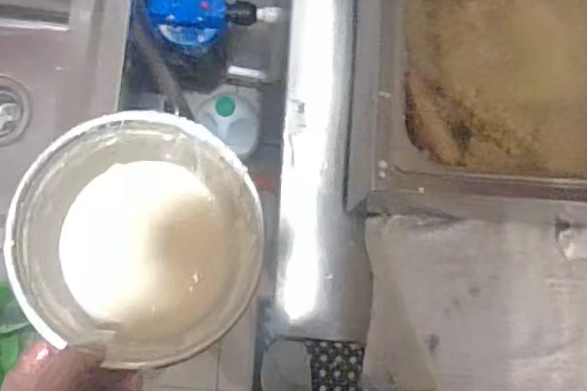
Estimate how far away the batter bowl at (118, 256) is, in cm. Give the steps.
Edge pixels: (3, 242), (263, 242)
Actual span ≈ 21.8 cm
Span in the image = 263 - 3 = 260 px
Focal length ≈ 610 px
Distance = focal length × actual span / span in the image = 610 × 21.8 / 260 = 51.1 cm
